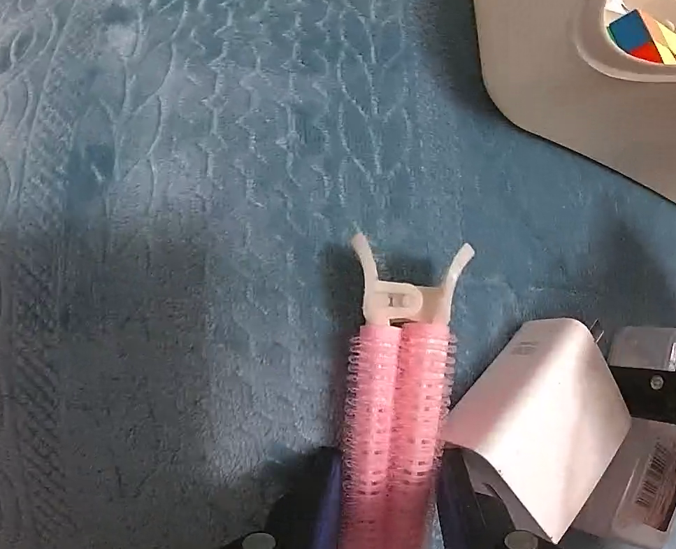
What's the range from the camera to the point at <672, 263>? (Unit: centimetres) about 17.2 centimetres
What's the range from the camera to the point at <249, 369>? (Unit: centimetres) about 10.3 centimetres
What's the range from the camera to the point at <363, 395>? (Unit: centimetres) about 10.1 centimetres
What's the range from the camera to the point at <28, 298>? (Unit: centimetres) about 8.8 centimetres
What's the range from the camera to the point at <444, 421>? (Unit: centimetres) about 11.3 centimetres
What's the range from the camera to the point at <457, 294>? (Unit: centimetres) about 12.5 centimetres
